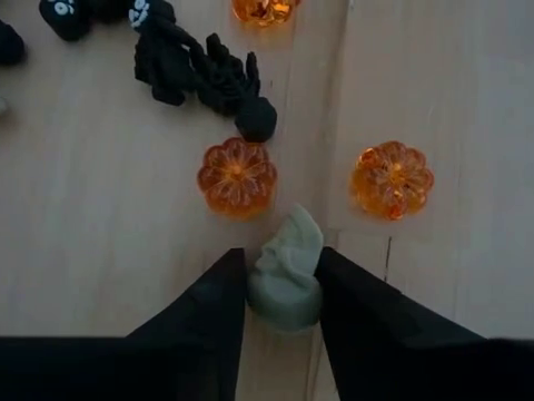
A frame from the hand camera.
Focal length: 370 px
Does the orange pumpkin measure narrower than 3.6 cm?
Yes
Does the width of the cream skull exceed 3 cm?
No
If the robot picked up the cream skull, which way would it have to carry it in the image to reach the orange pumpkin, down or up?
Up
